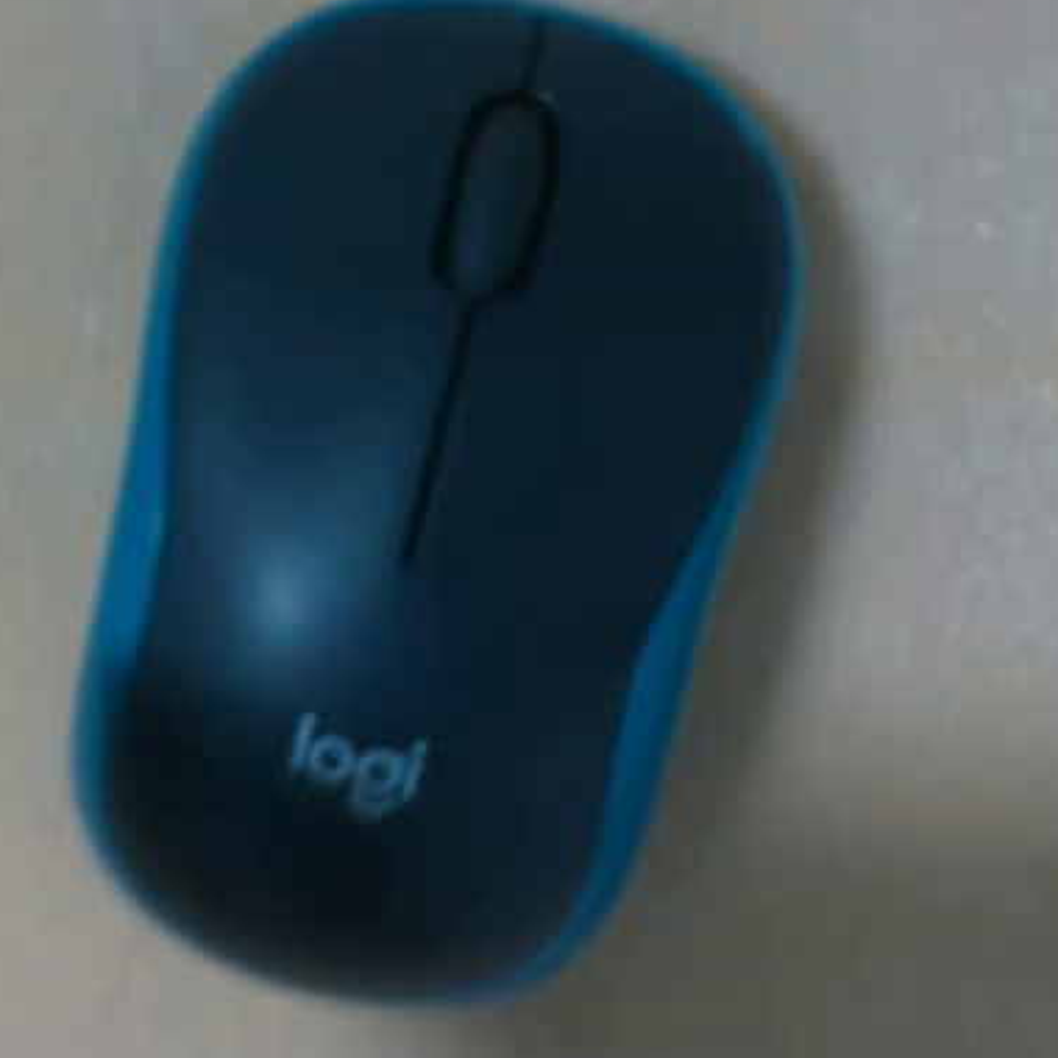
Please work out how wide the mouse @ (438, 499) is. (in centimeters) Looks like 5.7 centimeters.
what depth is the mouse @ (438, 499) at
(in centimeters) Maybe 14.8 centimeters.
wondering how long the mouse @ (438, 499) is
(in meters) I'd say 0.095 meters.
